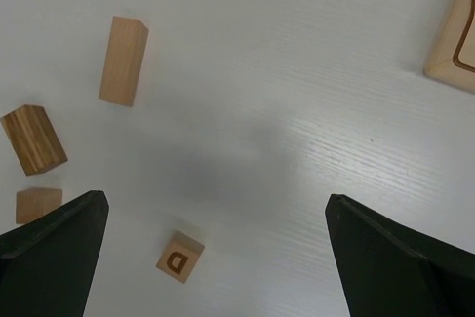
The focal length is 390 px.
Prompt: Which one, the grain-faced block at 36,145 or the small light-tan wooden cube at 179,257, is not the rightmost of the two?
(A) the small light-tan wooden cube (B) the grain-faced block
Response: B

Prompt: Listing them left to right as the camera sees them, which should I name first, the small light-tan wooden cube at 179,257 or the grain-faced block at 36,145?
(A) the small light-tan wooden cube (B) the grain-faced block
Response: B

